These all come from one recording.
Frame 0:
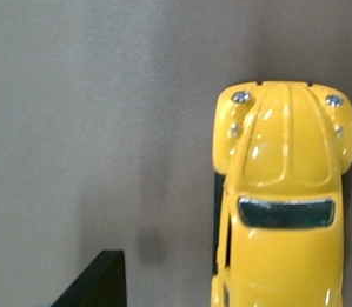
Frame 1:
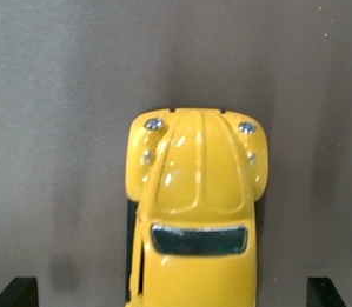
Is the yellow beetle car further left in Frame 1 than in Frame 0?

Yes.

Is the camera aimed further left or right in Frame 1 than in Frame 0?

Right.

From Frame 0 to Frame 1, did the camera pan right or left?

Right.

